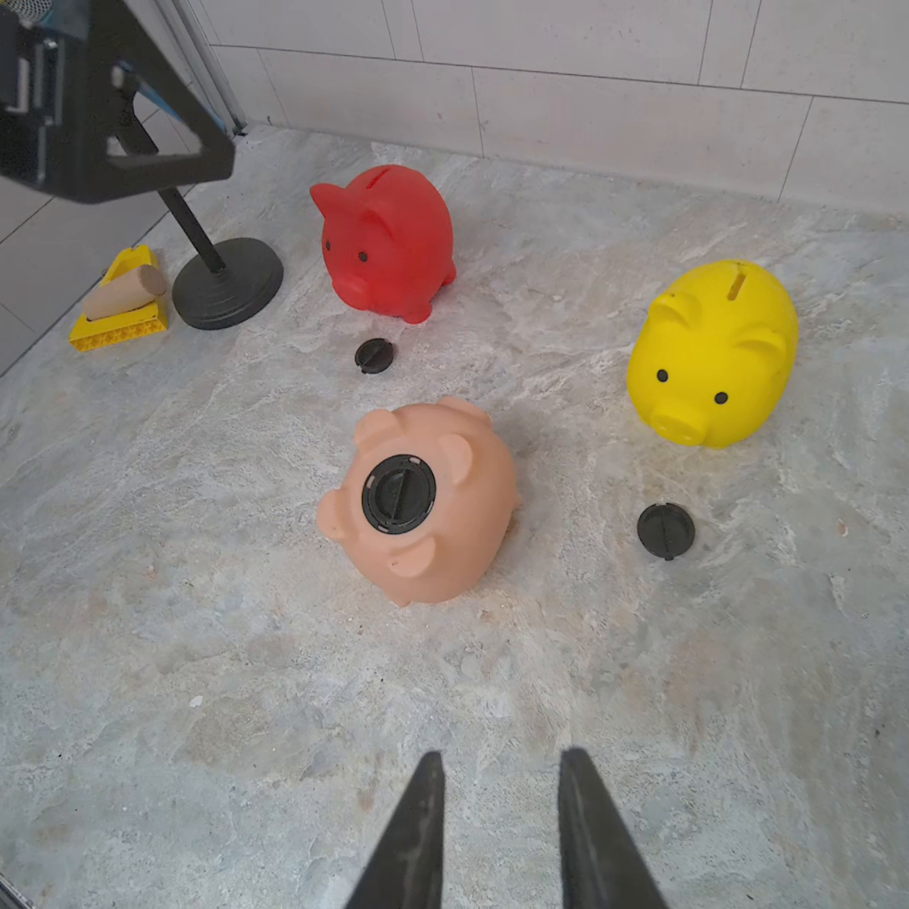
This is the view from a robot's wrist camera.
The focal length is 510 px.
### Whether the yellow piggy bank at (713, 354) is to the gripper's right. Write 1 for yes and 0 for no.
1

